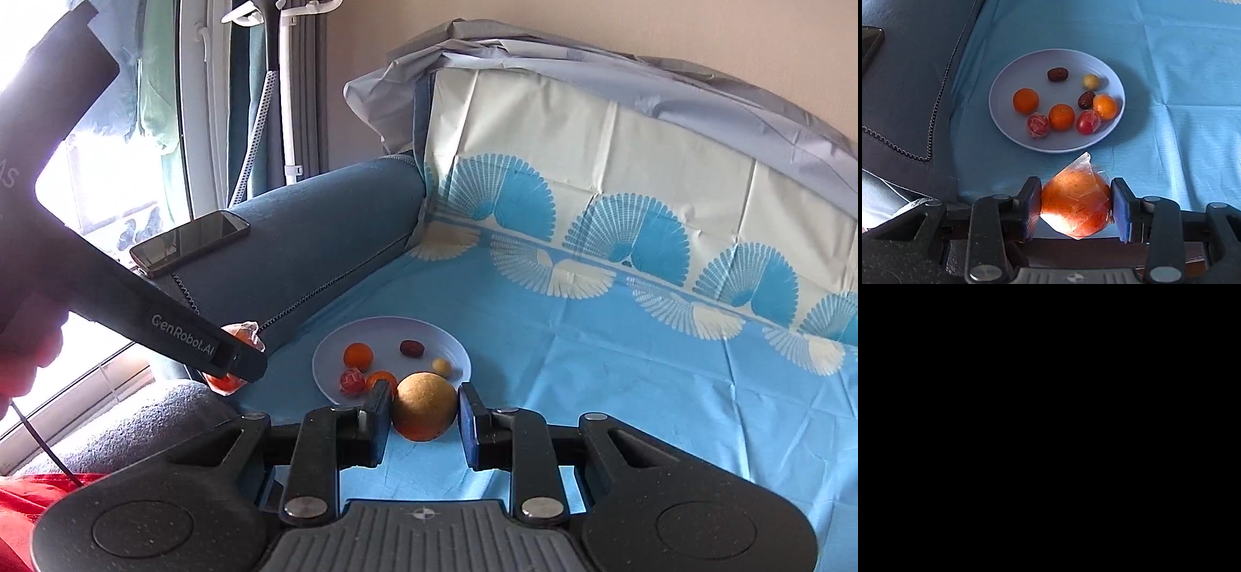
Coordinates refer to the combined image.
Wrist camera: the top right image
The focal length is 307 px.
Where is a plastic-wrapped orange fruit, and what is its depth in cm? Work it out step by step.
Pixel: (1076, 207)
Endpoints: (1056, 174), (1100, 231)
Size in the image = sqrt((1100 - 1056)**2 + (231 - 174)**2) = 72 px
Physical size ~ 3.3 cm
Distance from the camera = focal length * physical size / size in the image = 307 * 3.3 / 72 = 14.1 cm
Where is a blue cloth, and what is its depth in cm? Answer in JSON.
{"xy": [1231, 66], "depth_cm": 52.6}
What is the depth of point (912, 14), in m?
0.378
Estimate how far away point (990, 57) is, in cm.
52.5
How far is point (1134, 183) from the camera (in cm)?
38.2
